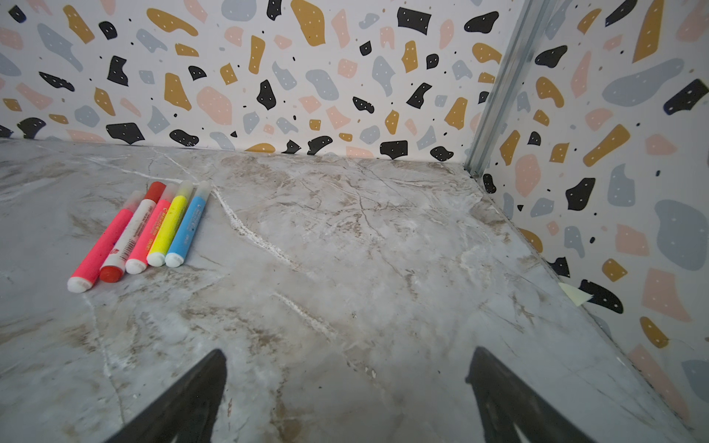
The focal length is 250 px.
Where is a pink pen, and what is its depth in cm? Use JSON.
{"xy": [82, 280], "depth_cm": 21.0}
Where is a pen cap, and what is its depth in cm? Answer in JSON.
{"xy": [156, 188], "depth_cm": 31.2}
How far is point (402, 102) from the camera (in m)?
0.450
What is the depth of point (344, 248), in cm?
28.0
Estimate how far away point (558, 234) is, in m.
0.345
